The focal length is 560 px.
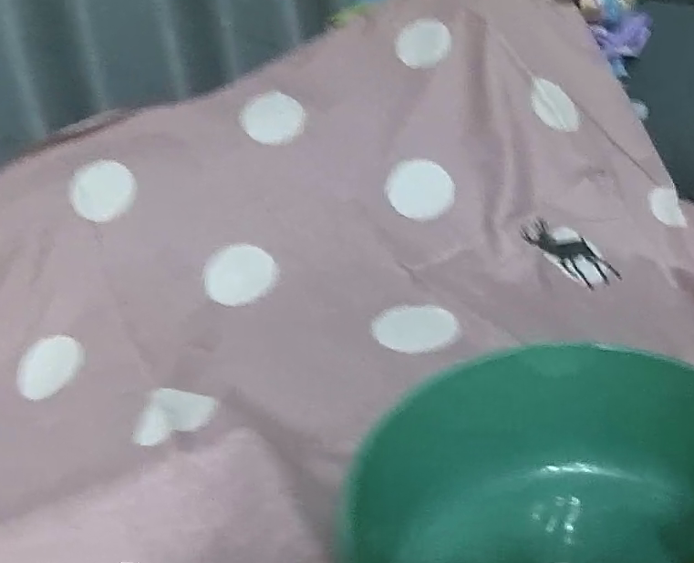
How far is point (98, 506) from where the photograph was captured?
0.284 metres

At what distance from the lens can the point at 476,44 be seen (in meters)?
0.594

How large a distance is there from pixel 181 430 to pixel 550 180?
442 millimetres

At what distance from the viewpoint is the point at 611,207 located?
1.827 ft

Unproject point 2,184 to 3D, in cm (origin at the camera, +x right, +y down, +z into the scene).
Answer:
(-36.2, -12.5, 51.9)

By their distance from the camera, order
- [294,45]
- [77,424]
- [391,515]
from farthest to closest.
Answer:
[294,45], [77,424], [391,515]

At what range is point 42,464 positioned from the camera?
0.361 metres

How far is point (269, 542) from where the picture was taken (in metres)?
0.248

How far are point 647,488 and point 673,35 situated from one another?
0.729m

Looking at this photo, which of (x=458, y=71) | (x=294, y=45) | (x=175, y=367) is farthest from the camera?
(x=294, y=45)

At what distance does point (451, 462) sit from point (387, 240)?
0.316 metres

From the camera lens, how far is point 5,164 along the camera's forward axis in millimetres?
534

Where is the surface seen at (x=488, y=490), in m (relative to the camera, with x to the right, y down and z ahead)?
(0.075, 0.107, 0.271)

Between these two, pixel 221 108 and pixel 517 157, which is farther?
pixel 221 108

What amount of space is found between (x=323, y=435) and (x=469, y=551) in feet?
0.433

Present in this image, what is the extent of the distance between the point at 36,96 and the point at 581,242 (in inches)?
33.95

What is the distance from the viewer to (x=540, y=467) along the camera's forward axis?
27.7cm

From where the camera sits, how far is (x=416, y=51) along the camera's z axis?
0.626 metres

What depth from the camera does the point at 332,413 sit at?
369 mm

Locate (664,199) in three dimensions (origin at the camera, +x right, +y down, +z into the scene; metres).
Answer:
(0.368, -0.116, 0.588)

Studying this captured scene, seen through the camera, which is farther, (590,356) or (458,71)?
(458,71)

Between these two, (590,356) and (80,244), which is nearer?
(590,356)

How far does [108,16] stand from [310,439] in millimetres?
896
